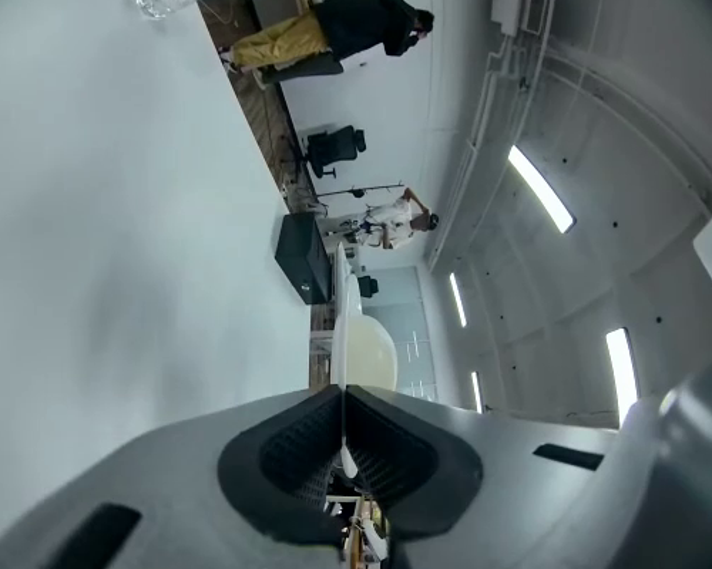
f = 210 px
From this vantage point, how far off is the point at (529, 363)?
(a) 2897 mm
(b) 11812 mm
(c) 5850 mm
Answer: a
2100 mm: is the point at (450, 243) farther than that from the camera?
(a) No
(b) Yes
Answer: b
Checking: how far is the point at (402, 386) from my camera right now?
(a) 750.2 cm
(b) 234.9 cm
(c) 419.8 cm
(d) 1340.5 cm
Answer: c
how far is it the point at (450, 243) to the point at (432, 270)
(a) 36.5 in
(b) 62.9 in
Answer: a
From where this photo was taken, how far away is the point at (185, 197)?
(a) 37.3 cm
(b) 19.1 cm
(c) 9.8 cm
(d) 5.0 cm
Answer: b
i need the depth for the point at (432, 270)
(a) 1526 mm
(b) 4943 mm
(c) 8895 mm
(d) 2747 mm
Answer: b
